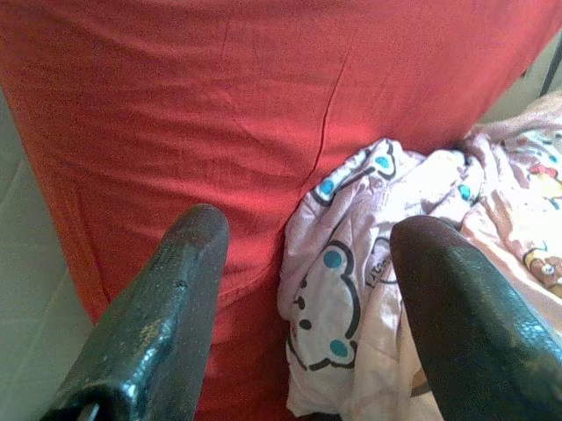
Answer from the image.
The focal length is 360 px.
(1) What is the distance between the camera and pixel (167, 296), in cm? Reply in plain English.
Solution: The camera is separated from pixel (167, 296) by 6.2 centimeters.
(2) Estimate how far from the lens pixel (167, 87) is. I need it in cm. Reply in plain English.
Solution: The distance between the lens and pixel (167, 87) is 26.1 centimeters.
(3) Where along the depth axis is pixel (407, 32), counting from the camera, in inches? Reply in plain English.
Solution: The distance between the lens and pixel (407, 32) is 15.7 inches.
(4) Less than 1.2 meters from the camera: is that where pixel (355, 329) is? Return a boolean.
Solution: True
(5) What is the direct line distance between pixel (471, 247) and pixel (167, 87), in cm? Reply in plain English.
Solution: The 3D distance between pixel (471, 247) and pixel (167, 87) comes to 24.4 centimeters.
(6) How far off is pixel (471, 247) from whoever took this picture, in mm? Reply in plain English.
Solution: The depth of pixel (471, 247) is 75 millimeters.
